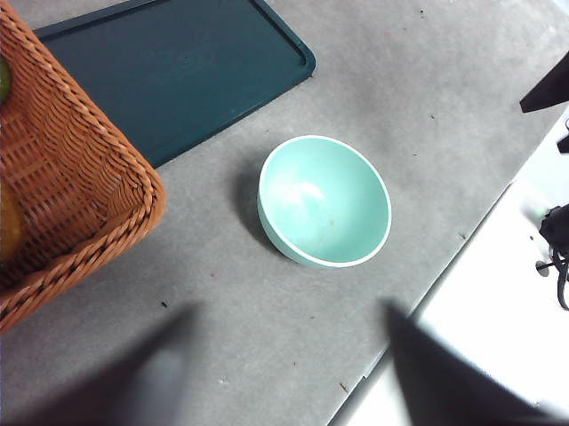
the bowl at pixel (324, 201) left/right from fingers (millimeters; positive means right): 32
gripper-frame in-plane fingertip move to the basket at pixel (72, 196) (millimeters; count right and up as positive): (-167, -25)
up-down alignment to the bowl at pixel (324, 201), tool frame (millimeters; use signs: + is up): -58
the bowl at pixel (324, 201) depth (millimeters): 398
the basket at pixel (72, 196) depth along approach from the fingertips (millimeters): 189
